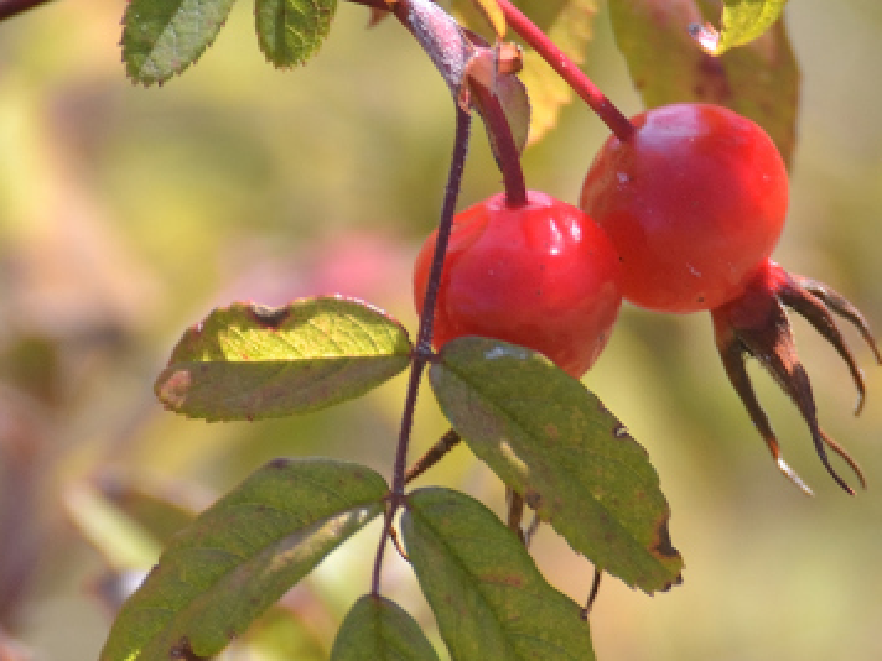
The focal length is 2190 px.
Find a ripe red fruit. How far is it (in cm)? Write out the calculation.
Pixel: (526, 280)
Edges: (419, 253), (618, 303)
Size in the image = √((618 − 419)² + (303 − 253)²) = 205 px
Physical size ≈ 1.2 cm
Distance = focal length × physical size / size in the image = 2190 × 1.2 / 205 = 12.8 cm
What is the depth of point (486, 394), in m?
0.128
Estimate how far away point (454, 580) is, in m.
0.129
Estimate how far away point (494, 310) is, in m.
0.130
